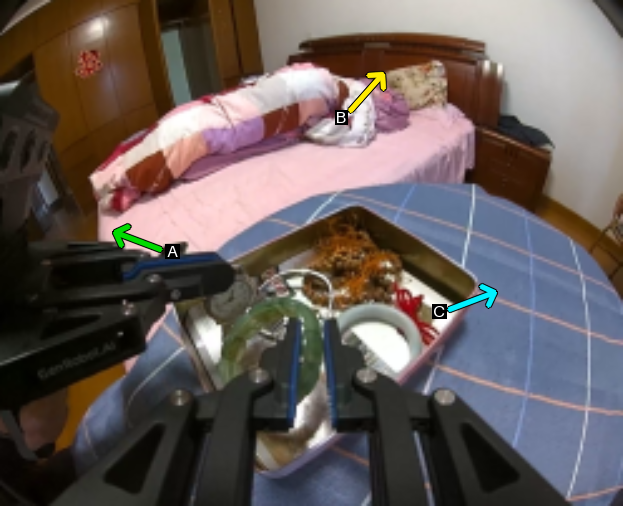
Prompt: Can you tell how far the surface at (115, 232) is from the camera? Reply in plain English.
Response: Maybe 652 mm.

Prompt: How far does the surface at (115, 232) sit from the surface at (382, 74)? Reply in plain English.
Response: Estimated: 1875 mm.

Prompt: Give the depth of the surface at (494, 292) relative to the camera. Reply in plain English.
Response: It's 206 mm away.

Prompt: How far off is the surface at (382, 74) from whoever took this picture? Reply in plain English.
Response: It's about 1485 mm away.

